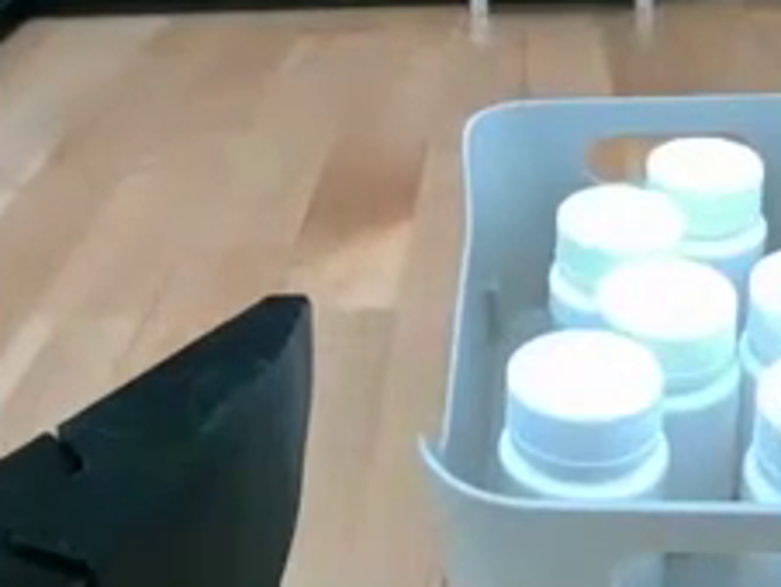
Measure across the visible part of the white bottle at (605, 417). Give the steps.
True size: about 3.5 cm
Edges: (506, 417), (661, 417)
Size in the image = 661 - 506 = 155 px
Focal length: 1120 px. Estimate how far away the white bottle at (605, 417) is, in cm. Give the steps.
Depth = focal length * true size / size in the image = 1120 * 3.5 / 155 = 25.3 cm
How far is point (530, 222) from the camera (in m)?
0.376
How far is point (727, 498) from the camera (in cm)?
26.9
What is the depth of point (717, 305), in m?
0.281
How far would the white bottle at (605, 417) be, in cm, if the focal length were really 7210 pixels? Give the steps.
Depth = focal length * true size / size in the image = 7210 * 3.5 / 155 = 162.8 cm
